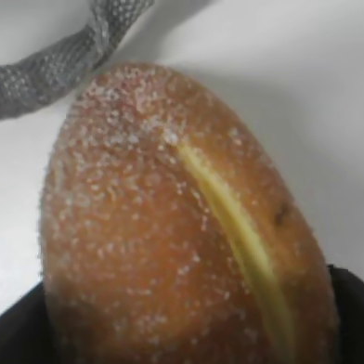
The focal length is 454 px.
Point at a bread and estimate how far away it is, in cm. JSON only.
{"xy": [181, 260], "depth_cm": 8.5}
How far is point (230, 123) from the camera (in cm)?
9.4
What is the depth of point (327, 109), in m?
0.152
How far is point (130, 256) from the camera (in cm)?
8.7
